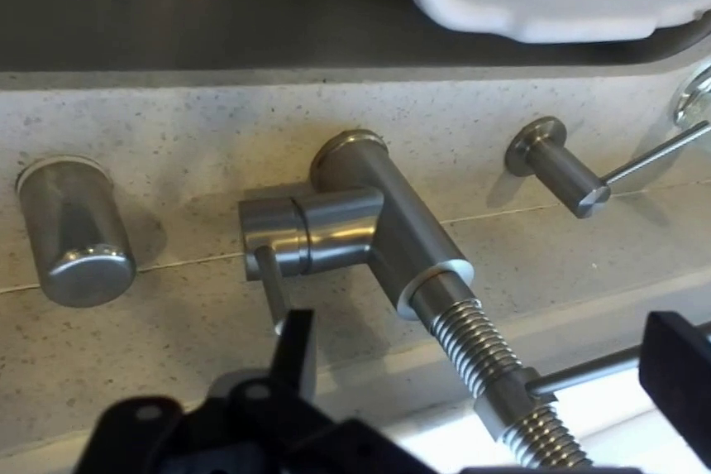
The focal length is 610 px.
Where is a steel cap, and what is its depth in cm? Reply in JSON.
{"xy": [77, 234], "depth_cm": 27.7}
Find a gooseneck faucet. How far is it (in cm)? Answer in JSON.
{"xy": [419, 246], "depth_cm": 32.3}
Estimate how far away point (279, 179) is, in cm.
37.5
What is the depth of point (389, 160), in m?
0.37
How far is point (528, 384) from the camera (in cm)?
27.0
